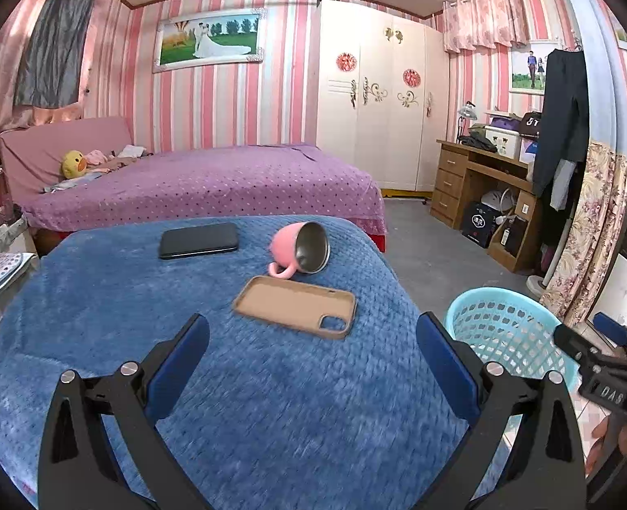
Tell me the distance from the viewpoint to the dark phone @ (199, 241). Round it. 43 centimetres.
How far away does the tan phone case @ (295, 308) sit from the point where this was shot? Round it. 32 centimetres.
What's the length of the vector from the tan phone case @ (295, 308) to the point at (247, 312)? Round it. 6 centimetres.
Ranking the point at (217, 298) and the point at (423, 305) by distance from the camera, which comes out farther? The point at (423, 305).
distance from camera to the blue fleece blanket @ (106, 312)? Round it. 27 centimetres.
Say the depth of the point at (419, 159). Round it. 256 centimetres.
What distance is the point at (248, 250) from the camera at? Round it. 45 centimetres.
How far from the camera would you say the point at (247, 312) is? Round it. 30 centimetres.
